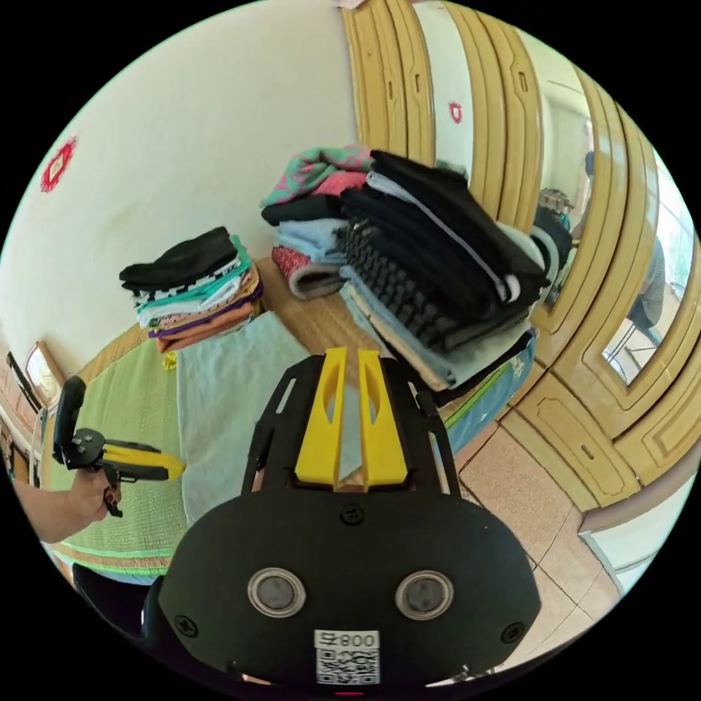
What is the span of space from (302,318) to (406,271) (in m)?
0.35

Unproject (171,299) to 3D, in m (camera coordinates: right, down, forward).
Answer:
(-0.442, -0.141, 0.373)

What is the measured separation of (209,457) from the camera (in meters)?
0.27

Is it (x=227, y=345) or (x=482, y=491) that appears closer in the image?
(x=227, y=345)

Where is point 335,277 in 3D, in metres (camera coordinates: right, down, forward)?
(-0.056, -0.255, 0.634)

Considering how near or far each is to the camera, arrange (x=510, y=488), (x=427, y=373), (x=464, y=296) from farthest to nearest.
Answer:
(x=510, y=488)
(x=427, y=373)
(x=464, y=296)

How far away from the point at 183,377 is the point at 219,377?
9.8 cm

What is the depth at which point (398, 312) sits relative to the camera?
35.4 cm

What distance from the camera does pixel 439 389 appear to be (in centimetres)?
32.3

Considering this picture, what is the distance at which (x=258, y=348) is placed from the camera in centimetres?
42.7

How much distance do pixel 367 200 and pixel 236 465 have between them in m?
0.56

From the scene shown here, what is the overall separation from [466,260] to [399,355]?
21.6 centimetres

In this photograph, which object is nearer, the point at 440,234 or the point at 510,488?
the point at 440,234

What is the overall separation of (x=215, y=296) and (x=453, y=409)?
59.6 cm

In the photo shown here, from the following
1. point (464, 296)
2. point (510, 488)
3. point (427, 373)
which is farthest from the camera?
point (510, 488)

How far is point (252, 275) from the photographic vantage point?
1.547 feet

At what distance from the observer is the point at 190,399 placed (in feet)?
1.10

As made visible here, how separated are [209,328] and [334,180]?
1.719 ft

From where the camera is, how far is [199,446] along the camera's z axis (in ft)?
0.92

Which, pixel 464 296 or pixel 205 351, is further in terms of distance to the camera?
pixel 205 351

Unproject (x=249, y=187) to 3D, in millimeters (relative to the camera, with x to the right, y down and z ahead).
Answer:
(-440, -721, 628)

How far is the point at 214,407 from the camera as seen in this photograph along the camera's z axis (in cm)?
33.3

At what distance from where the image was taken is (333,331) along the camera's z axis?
0.53 metres
